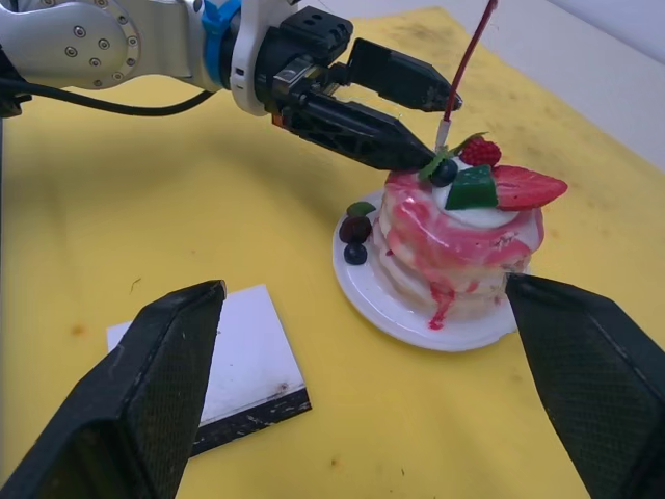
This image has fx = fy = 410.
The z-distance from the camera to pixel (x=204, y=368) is 8.9 cm.
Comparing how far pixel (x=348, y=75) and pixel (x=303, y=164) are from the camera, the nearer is pixel (x=348, y=75).
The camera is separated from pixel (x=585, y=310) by 7.3 cm.
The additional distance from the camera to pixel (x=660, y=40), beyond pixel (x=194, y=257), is 30.5 cm.
